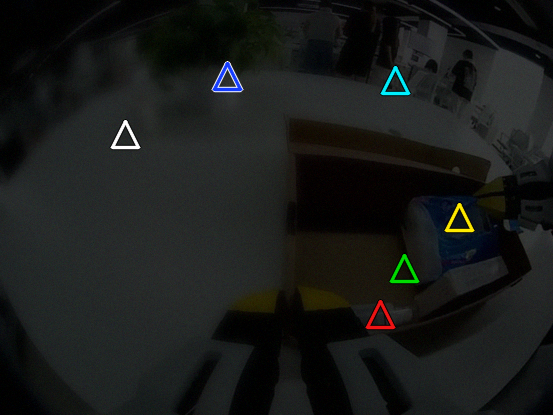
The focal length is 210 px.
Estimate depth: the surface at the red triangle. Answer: 14.5 centimetres
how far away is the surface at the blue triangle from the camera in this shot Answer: 40.8 centimetres
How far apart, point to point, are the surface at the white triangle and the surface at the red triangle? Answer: 64.3 centimetres
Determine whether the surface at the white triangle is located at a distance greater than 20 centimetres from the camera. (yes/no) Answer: yes
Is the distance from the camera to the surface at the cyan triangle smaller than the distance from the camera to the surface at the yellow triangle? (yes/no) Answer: no
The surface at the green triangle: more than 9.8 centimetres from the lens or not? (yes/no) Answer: yes
